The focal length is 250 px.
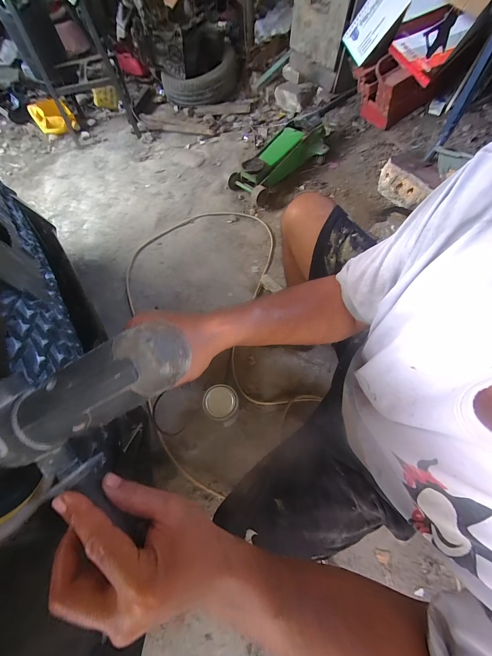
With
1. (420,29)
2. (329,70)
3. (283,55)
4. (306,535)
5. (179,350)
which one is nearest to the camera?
(179,350)

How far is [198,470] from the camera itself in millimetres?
761

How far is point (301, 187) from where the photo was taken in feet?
4.139

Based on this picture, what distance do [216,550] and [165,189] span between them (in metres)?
1.491

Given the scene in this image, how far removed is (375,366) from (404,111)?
1584mm

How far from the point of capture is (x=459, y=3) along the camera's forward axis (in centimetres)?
81.6

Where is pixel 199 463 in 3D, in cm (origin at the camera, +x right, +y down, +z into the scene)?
(-14.2, 41.8, 77.0)

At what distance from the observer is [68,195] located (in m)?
1.341

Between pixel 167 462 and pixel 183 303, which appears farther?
pixel 183 303

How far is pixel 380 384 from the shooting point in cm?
30.1

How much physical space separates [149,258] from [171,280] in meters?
0.172

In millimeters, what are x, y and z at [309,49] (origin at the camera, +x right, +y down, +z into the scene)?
(336, -1477, 1324)

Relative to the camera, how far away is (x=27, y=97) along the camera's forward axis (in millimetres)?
1755

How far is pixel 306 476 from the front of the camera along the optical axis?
451 millimetres

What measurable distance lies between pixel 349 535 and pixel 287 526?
105 mm

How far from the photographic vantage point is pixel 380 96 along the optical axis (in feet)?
3.977

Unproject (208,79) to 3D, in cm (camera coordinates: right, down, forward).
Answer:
(-24.0, -158.8, 160.0)

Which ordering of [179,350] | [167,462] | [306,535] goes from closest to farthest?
[179,350] < [306,535] < [167,462]

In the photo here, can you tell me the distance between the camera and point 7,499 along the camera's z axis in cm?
21.4

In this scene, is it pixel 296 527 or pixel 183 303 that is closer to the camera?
pixel 296 527

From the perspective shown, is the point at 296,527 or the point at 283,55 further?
the point at 283,55

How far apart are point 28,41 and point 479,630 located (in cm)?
234.0

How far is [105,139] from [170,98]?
1.835 feet
